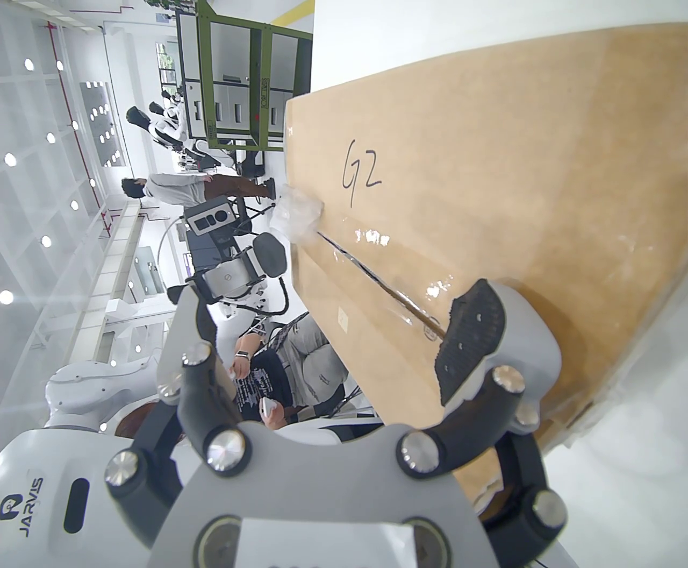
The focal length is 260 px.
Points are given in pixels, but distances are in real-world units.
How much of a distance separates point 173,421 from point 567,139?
0.142 meters

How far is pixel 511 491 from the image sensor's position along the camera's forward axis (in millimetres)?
62

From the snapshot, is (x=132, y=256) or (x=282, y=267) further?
(x=132, y=256)

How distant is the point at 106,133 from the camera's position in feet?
16.377

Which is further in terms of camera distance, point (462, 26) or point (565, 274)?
point (462, 26)

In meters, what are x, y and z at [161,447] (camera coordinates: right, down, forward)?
(-0.049, 0.049, 0.069)

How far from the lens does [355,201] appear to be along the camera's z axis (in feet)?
0.590

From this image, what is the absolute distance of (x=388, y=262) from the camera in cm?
15.6

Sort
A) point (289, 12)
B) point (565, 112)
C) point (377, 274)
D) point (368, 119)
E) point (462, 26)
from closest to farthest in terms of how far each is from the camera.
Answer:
1. point (565, 112)
2. point (368, 119)
3. point (377, 274)
4. point (462, 26)
5. point (289, 12)

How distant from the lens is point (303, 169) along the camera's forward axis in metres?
0.252

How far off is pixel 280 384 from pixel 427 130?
113.7 centimetres

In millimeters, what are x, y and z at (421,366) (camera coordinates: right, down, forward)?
(49, 55, 149)

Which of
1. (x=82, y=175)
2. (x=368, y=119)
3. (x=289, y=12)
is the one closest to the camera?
(x=368, y=119)

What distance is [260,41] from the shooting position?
134.3 centimetres

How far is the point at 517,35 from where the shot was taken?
19.6cm

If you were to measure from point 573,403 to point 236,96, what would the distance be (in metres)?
2.164

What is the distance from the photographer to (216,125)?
1.730m

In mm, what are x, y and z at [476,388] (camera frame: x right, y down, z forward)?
(38, 32, 68)

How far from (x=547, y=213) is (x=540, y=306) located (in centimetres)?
3.0

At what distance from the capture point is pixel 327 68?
472 millimetres

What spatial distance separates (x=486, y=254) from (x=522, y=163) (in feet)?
0.107

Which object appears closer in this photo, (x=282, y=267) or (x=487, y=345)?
(x=487, y=345)

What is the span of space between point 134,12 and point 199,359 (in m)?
6.964
